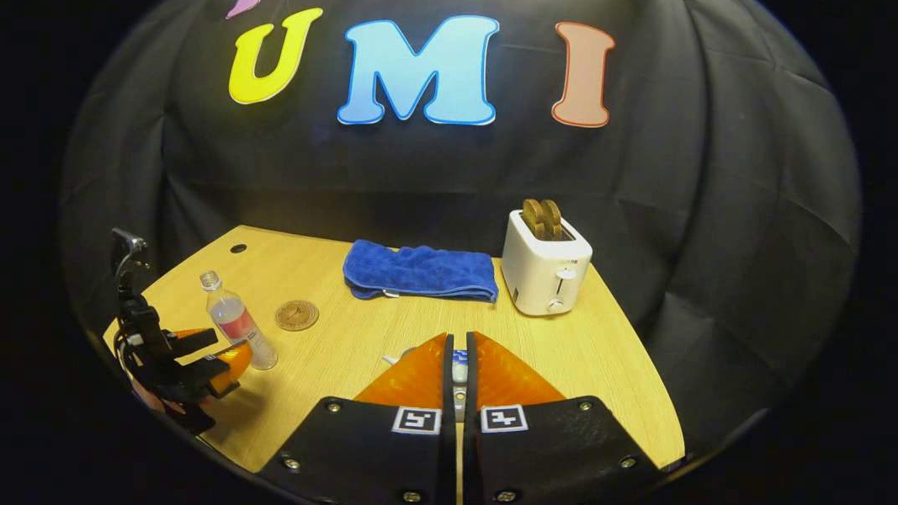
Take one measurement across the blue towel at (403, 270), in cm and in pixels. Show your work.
Real size ~ 32.9 cm
Opposite edges: (343, 269), (493, 273)
Size in pixels = sqrt((493 - 343)**2 + (273 - 269)**2) = 150 px
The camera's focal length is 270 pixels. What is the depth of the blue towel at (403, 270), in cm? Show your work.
Depth = focal length * real size / size in pixels = 270 * 32.9 / 150 = 59.2 cm
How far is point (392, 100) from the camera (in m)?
0.536
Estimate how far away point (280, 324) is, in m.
0.387
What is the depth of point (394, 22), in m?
0.448
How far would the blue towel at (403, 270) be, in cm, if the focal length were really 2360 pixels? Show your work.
Depth = focal length * real size / size in pixels = 2360 * 32.9 / 150 = 517.6 cm
